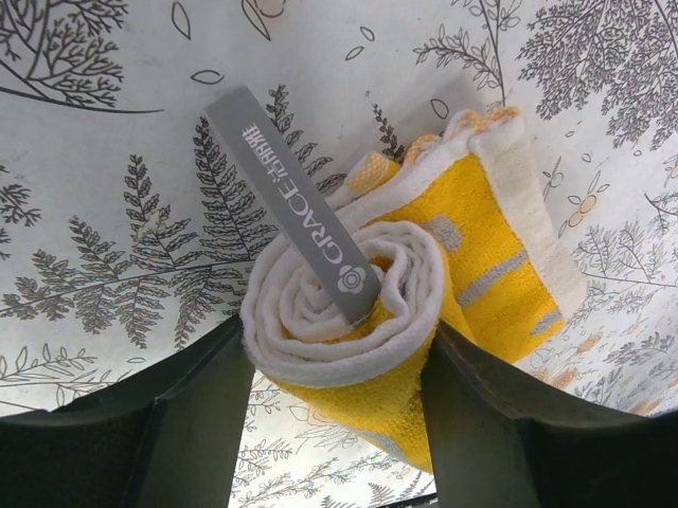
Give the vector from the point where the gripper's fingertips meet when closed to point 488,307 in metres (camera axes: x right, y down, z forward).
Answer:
(0.057, -0.001, 0.018)

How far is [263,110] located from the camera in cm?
10.9

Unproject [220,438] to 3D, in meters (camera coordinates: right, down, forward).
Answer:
(-0.028, 0.043, 0.106)

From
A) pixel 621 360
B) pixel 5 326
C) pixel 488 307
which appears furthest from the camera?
pixel 621 360

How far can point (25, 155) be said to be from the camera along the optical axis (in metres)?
0.10

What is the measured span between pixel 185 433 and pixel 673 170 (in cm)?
24.0

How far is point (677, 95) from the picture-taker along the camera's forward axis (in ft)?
0.59

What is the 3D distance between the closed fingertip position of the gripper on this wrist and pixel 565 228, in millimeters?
120

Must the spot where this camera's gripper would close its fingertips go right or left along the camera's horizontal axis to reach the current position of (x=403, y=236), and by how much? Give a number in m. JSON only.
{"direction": "right", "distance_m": 0.019}

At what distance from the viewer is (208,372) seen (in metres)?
0.10

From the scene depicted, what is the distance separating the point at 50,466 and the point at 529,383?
0.08 m

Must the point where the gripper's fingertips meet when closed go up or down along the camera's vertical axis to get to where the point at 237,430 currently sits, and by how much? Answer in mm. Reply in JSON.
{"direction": "down", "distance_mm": 27}

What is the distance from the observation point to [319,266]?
0.11 meters

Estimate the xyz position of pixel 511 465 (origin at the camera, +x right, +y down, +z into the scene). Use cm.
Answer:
(2.5, 3.1, 6.5)

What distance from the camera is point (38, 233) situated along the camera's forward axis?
105mm

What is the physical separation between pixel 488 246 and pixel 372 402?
0.07m

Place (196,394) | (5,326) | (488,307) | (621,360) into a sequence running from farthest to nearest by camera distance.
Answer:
1. (621,360)
2. (488,307)
3. (5,326)
4. (196,394)

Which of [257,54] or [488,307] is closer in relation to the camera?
[257,54]

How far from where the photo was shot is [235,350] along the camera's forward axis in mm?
119

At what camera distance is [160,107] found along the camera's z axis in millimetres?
101

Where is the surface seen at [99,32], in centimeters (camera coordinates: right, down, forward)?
(-4.7, -4.3, 8.8)

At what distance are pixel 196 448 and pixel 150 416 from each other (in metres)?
0.03

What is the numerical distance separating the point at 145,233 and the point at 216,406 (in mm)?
48

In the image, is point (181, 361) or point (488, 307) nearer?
point (181, 361)

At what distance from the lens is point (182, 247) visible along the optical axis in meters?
0.12

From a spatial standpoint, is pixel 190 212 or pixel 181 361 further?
pixel 190 212

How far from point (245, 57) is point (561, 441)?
9.6 cm
